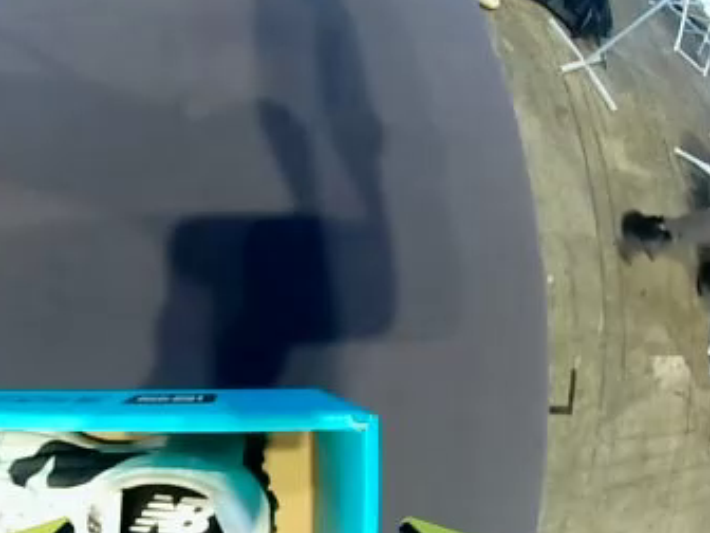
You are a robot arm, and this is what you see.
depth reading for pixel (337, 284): 14 inches
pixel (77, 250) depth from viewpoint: 12 inches
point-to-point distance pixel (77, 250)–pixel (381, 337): 10 inches
